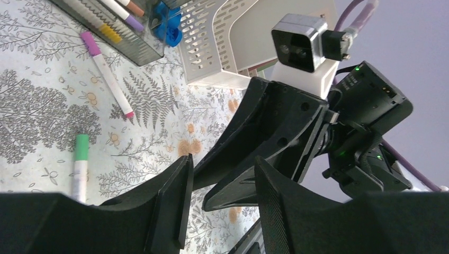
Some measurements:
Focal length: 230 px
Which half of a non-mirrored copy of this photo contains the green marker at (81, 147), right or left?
Left.
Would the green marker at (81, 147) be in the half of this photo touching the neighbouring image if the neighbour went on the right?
No.
